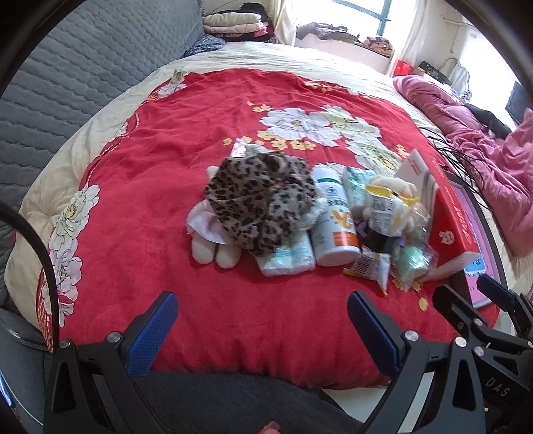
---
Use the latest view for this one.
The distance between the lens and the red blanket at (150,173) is 257 millimetres.
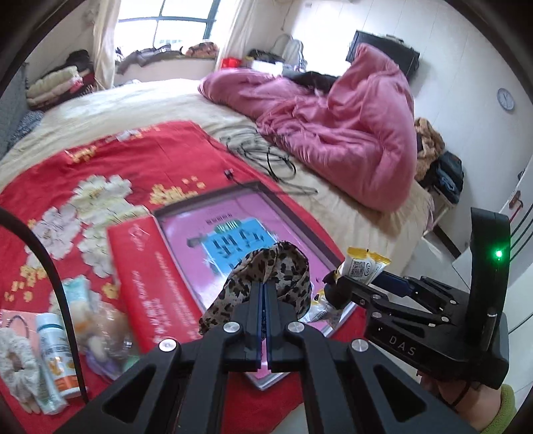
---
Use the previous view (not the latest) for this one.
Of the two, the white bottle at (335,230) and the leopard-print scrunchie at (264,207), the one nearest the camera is the leopard-print scrunchie.
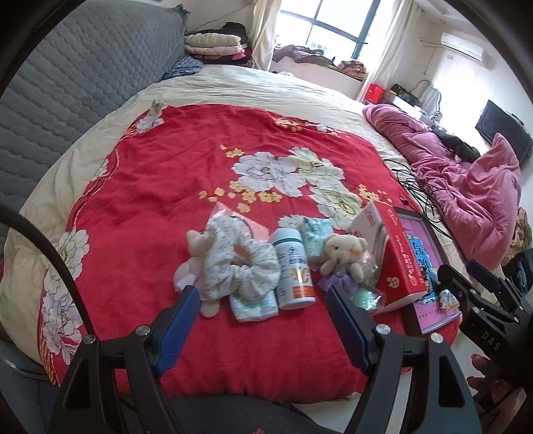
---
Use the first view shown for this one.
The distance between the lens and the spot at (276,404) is 133 millimetres.
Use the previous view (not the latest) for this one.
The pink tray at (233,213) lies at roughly 373 millimetres from the camera.
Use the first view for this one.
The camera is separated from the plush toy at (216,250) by 195 millimetres.
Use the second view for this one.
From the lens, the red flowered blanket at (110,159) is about 390 millimetres away.
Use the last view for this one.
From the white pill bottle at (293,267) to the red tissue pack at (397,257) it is 160 millimetres.
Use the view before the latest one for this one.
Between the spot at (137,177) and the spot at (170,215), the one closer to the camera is the spot at (170,215).
